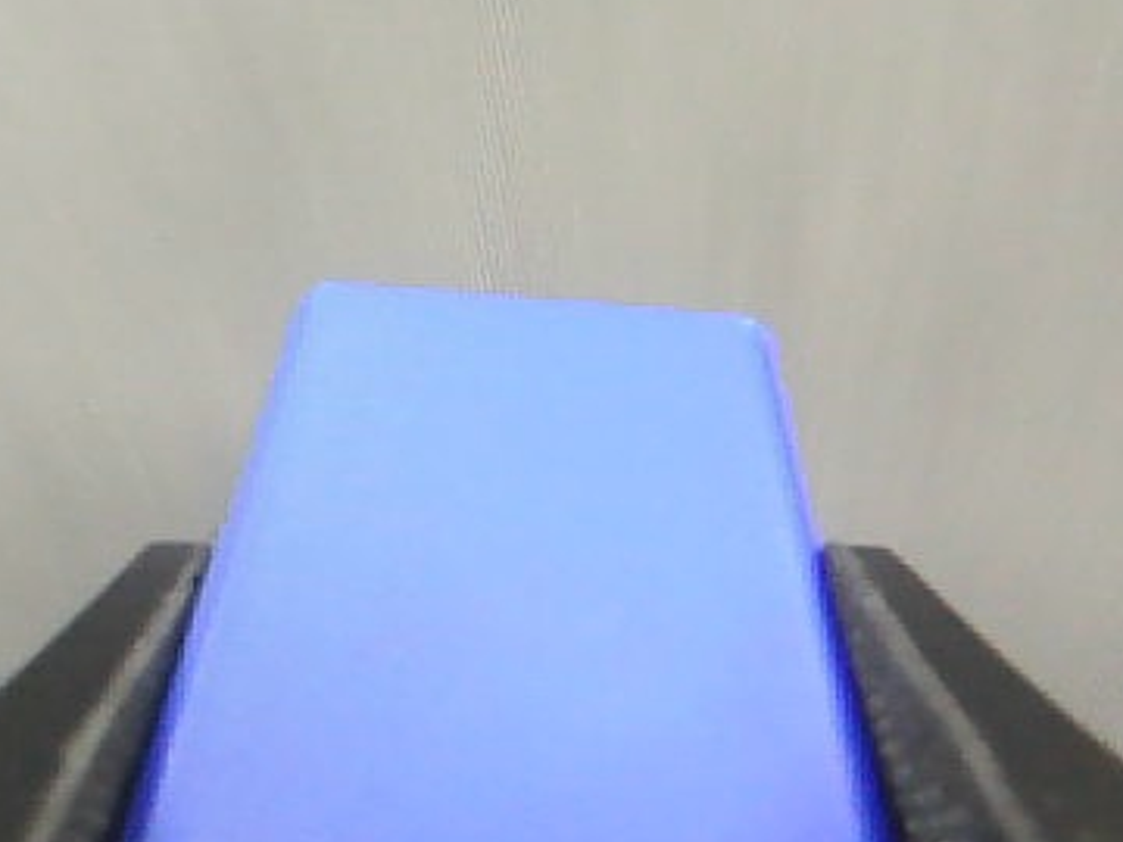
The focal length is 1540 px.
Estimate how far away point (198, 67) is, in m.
0.32
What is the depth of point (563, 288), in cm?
33.9
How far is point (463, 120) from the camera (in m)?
0.35
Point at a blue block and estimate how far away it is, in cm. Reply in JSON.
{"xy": [506, 793], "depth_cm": 8.7}
